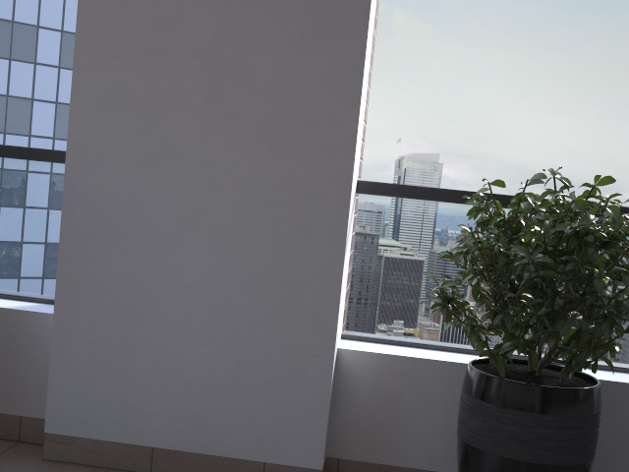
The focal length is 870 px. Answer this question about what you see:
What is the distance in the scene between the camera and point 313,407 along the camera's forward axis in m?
2.98

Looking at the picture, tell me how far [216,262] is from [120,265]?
0.34 meters

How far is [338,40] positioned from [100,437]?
160 cm

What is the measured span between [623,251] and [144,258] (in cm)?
155

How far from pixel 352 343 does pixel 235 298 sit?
0.51m

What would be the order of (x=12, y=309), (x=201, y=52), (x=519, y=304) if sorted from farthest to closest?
(x=12, y=309) → (x=201, y=52) → (x=519, y=304)

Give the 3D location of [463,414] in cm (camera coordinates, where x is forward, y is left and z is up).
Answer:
(277, -47, -57)

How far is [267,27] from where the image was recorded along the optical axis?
9.60 ft

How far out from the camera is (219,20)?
294 centimetres

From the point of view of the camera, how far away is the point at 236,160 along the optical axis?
2.96 meters

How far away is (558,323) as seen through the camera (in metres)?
2.44

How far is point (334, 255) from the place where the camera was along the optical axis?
295 centimetres

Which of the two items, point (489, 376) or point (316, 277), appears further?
point (316, 277)

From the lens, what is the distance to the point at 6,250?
11.2 feet

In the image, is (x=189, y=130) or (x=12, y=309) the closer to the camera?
(x=189, y=130)

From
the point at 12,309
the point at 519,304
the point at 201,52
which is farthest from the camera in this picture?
the point at 12,309

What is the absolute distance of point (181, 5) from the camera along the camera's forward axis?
9.67 ft

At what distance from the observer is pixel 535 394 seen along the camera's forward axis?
2604 mm

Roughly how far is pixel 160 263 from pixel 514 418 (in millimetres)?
1279

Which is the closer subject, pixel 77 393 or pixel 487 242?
pixel 487 242

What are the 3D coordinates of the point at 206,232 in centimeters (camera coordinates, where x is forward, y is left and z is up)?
(298, 37, 1)

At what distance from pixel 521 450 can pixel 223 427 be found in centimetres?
102

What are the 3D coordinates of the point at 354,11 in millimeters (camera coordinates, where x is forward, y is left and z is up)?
(2895, -131, 743)
